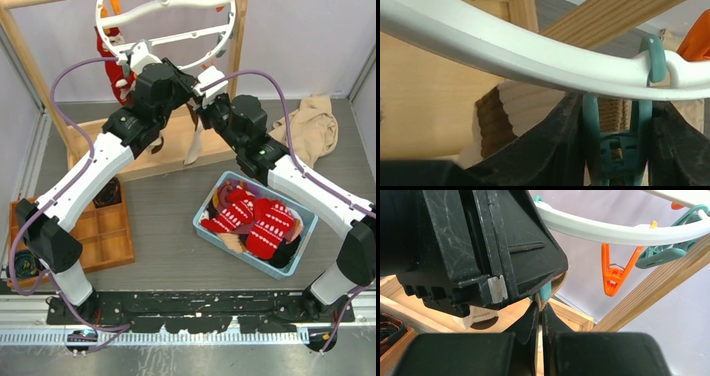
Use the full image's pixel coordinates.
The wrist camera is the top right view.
<question>How far is the teal clip at (617, 151) from where the picture was taken? No need to be exact.</question>
<answer>12 centimeters.</answer>
<question>whether the surface at (689, 176) is farther from the viewer than the surface at (564, 2)</question>
<answer>No.</answer>
<question>Which is the closer of the two, the surface at (442, 115) or the surface at (613, 177)?</question>
<answer>The surface at (613, 177).</answer>
<question>What is the true 3D distance from the teal clip at (617, 151) to the surface at (564, 2)? No need to be exact.</question>
<answer>55 centimeters.</answer>
<question>Along the viewing direction, how far away is the surface at (423, 88)? No need to be exact.</question>
<answer>49 centimeters.</answer>
